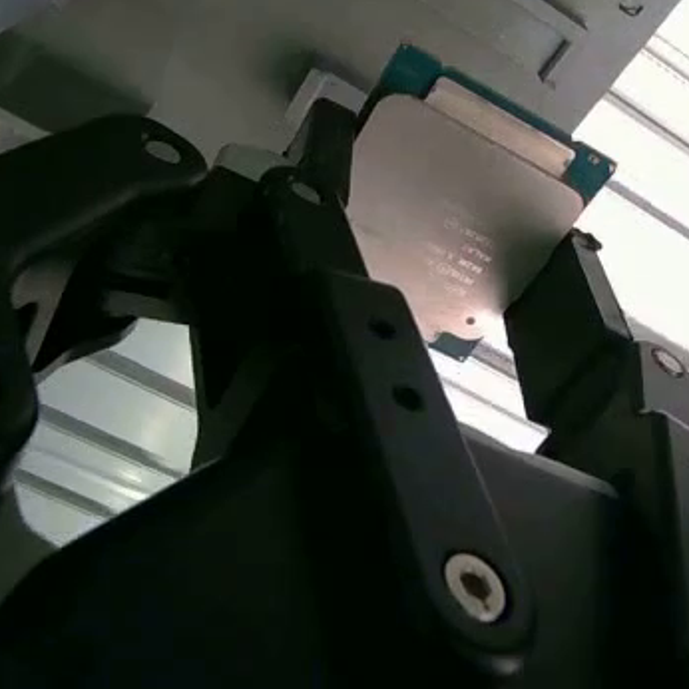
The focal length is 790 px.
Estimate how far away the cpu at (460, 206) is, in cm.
14.7
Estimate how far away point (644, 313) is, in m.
0.273
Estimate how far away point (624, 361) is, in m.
0.120
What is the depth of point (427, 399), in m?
0.079
